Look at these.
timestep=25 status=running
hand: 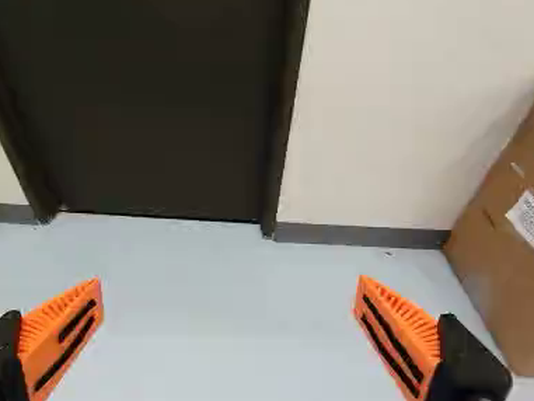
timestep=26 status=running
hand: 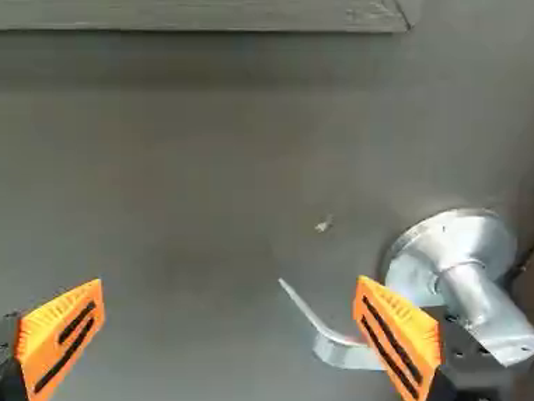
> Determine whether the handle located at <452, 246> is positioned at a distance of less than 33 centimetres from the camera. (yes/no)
yes
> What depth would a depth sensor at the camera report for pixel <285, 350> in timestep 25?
97.2 centimetres
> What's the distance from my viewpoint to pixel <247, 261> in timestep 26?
23.1 centimetres
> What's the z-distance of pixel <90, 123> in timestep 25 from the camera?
110.4 centimetres
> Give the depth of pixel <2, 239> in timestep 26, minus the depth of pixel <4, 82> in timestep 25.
-79.1 centimetres
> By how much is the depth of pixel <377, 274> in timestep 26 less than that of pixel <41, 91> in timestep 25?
77.4 centimetres
